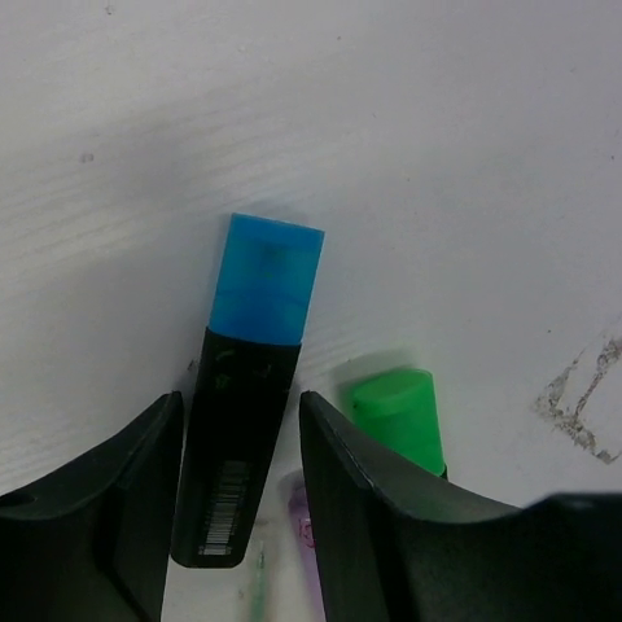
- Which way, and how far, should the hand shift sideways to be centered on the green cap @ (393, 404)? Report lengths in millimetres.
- The lateral offset of the green cap @ (393, 404) from the gripper fingertips is 45 millimetres to the right.
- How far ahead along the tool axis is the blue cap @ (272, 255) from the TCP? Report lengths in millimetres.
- To be level with the blue cap @ (272, 255), the gripper must still advance 15 millimetres.
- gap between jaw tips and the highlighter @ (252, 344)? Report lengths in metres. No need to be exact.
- From the end effector fingertips to the highlighter @ (252, 344) it is 0.02 metres.
